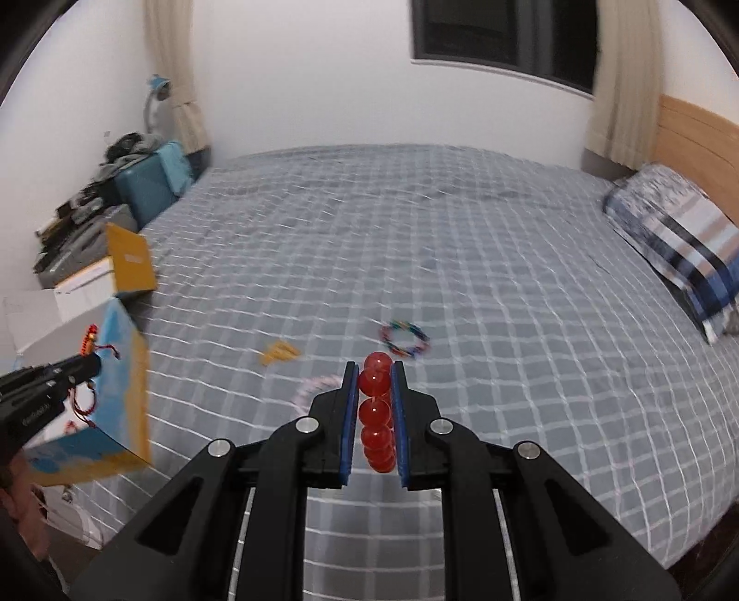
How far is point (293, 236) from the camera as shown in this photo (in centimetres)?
65.9

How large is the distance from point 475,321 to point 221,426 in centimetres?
38.7

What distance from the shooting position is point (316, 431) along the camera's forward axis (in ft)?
0.240

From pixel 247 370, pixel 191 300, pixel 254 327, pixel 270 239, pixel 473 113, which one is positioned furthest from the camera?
pixel 473 113

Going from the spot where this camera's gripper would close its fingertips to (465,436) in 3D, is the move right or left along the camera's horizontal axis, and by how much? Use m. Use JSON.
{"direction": "right", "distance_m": 0.023}

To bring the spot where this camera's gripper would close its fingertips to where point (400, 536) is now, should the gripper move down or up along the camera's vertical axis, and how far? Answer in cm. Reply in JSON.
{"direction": "down", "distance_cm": 19.1}

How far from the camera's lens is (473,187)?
2.691 ft

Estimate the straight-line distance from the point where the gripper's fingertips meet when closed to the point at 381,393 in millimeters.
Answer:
10

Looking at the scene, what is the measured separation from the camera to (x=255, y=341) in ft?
1.293

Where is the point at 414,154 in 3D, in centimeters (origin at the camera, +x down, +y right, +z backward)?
(-54.1, 13.7, -94.8)

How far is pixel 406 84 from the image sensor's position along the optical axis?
86.1 cm

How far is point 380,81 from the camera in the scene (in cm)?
86.1

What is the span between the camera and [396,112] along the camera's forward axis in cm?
94.5

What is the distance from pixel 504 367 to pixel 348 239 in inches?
17.07

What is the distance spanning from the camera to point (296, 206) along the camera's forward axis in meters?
0.781

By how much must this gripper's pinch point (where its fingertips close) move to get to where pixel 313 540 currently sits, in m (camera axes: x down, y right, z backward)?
(0.197, -0.063, -0.070)

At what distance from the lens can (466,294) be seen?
0.476 meters

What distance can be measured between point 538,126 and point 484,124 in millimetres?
243

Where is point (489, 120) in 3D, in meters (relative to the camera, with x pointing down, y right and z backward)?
(-0.726, 0.451, -0.910)

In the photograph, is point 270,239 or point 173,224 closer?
point 270,239

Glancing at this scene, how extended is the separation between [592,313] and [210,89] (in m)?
1.590

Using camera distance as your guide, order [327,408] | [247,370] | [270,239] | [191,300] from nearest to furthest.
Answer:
[327,408], [247,370], [191,300], [270,239]

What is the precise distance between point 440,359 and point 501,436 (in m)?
0.132

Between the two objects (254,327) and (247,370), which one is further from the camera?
(254,327)

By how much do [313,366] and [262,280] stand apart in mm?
235

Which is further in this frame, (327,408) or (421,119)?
(421,119)

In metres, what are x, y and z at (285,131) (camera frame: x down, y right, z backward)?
(-0.733, -0.398, -1.023)
